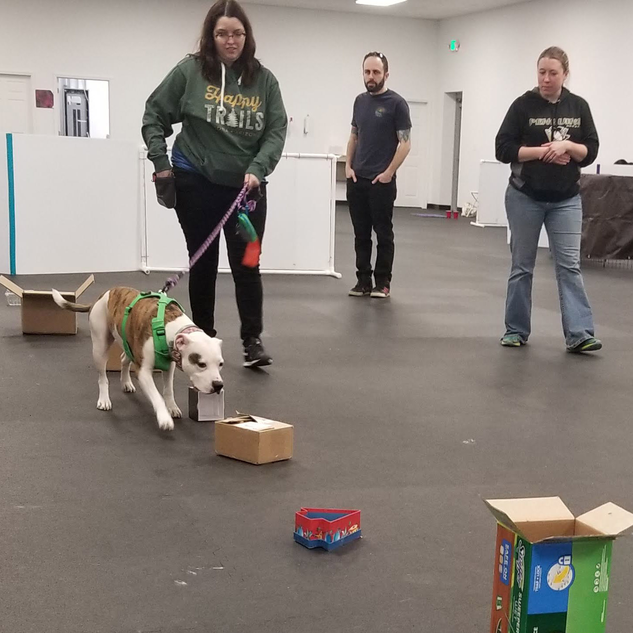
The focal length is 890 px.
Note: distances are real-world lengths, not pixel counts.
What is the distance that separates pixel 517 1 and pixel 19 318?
1311 centimetres

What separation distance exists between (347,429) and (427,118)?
16665 mm

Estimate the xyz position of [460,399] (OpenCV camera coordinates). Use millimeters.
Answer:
(631, 363, 3889)

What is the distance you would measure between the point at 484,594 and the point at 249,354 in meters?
2.35

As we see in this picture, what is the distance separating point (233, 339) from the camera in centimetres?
496

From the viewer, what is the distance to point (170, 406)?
3.46 m

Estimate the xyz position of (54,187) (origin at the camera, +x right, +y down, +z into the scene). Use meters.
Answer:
(-2.13, -1.05, 7.22)

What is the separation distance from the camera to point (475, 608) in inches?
78.6

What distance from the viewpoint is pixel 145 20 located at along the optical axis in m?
16.5

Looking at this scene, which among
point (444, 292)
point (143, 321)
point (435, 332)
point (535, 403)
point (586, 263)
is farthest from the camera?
point (586, 263)

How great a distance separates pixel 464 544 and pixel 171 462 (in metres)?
1.06

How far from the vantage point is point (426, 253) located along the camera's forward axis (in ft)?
34.1

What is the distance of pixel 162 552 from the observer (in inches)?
87.8

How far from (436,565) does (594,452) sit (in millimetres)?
1207

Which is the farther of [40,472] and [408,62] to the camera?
[408,62]

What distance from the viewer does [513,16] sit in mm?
16141

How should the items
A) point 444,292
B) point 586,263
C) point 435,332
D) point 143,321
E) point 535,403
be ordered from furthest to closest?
point 586,263
point 444,292
point 435,332
point 535,403
point 143,321

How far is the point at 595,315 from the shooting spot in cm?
631

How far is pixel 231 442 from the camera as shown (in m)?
2.98

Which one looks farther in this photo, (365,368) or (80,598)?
(365,368)

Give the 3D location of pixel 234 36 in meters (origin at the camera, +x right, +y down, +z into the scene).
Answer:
(-0.36, -1.24, 3.92)

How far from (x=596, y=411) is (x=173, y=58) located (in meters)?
14.6

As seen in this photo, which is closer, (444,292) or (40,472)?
(40,472)
